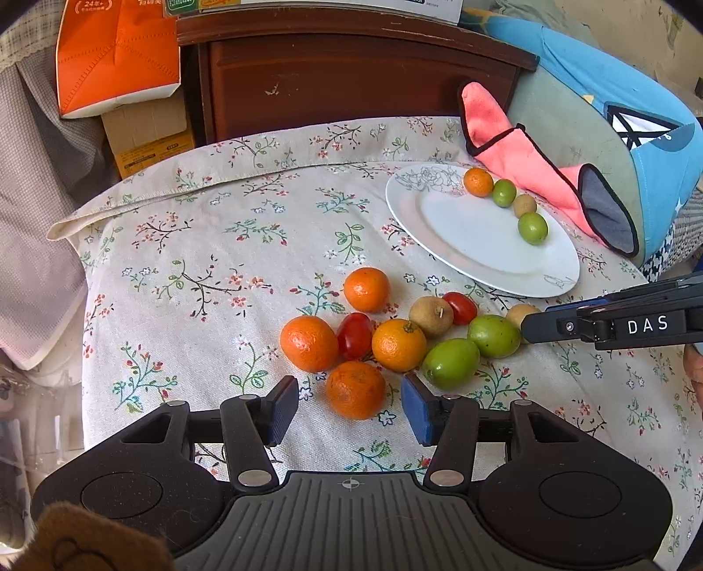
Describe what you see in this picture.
A black gripper faces a table with a floral cloth, where oranges, green and red fruits and some brownish round items lie near a white plate holding a few more, with another gripper arm at the right.

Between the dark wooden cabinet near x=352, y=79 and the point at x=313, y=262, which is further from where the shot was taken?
dark wooden cabinet near x=352, y=79

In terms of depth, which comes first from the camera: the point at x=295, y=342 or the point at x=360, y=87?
point at x=295, y=342

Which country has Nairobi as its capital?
Nairobi is the capital of Kenya.

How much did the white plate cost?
Can't tell from the photo.

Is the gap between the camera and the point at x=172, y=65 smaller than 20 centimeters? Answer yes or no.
no

